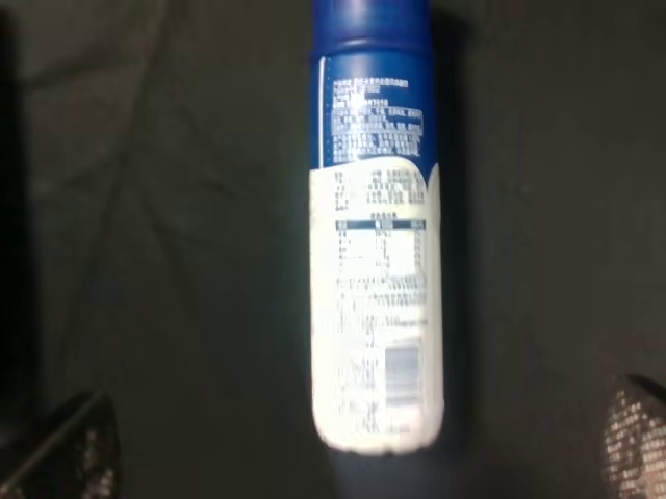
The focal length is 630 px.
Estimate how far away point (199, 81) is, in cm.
27.1
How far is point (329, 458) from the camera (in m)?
0.275
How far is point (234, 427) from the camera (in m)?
0.277
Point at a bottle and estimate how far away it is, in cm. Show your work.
Location: (377, 270)
Opposite edges: (309, 228), (440, 226)
Size in the image = √((440 - 309)² + (228 - 226)²) = 131 px
Physical size ≈ 4.8 cm
Depth = focal length · physical size / size in the image = 630 · 4.8 / 131 = 23.1 cm
